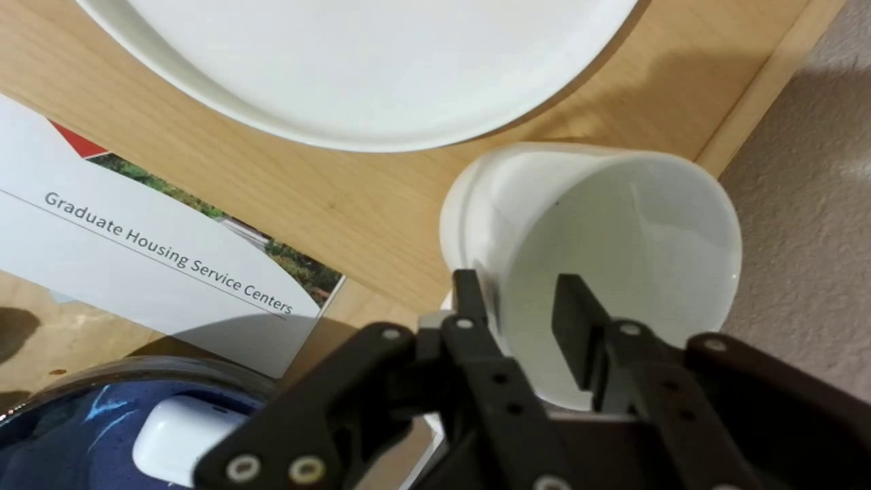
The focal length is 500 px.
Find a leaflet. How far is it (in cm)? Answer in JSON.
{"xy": [170, 251], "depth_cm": 25.5}
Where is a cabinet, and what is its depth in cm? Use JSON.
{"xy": [360, 211], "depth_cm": 24.1}
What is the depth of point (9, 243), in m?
0.23
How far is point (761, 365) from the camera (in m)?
0.11
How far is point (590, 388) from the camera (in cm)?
14.1
